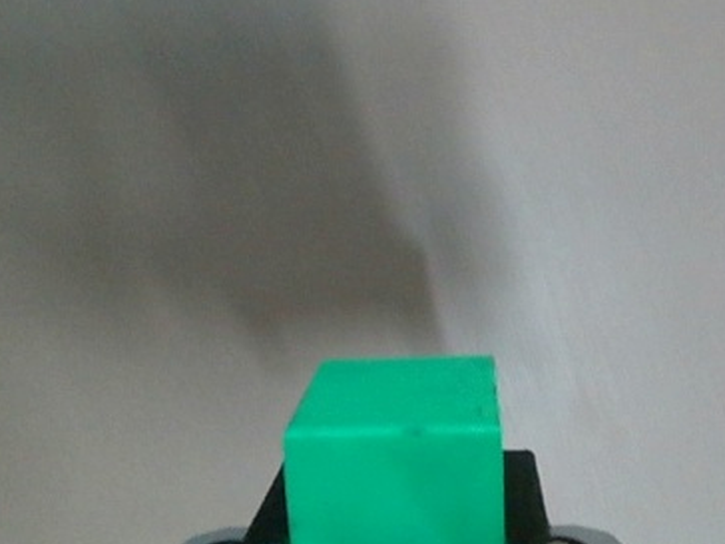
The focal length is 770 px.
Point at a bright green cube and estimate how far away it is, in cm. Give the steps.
Location: (391, 441)
Edge pixels: (288, 497), (503, 490)
Apparent span = √((503 - 288)² + (497 - 490)²) = 215 px
Actual span ≈ 3.4 cm
Distance = focal length × actual span / apparent span = 770 × 3.4 / 215 = 12.2 cm
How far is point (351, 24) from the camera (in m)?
0.203
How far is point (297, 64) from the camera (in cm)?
20.2
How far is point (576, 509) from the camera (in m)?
0.221
